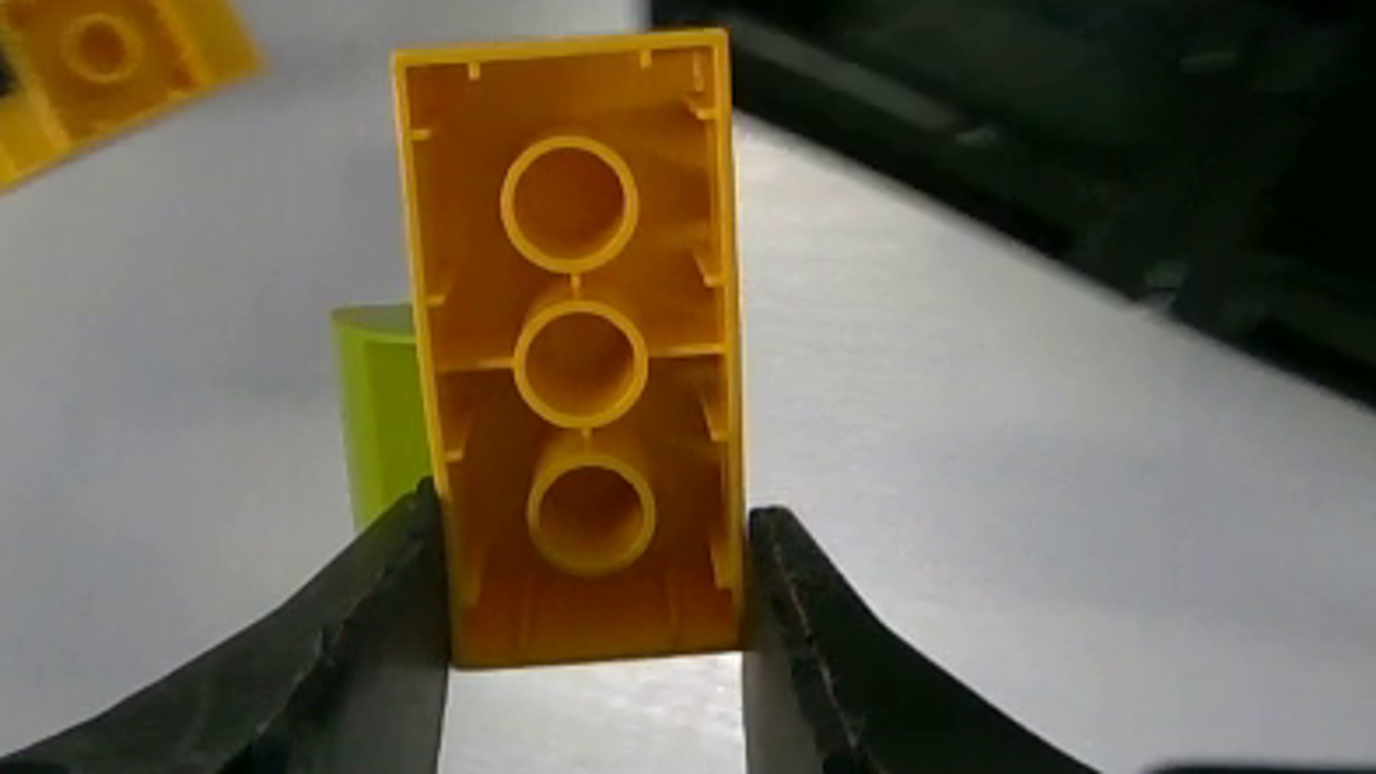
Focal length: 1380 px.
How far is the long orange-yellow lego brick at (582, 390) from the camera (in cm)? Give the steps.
Real size ≈ 6.4 cm
Endpoints: (559, 44), (601, 655)
Size in the image = √((601 − 559)² + (655 − 44)²) = 612 px
Distance from the camera = focal length × real size / size in the image = 1380 × 6.4 / 612 = 14.4 cm
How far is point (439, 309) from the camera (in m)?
0.142
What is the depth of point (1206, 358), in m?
0.294
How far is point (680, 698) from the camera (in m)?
0.341
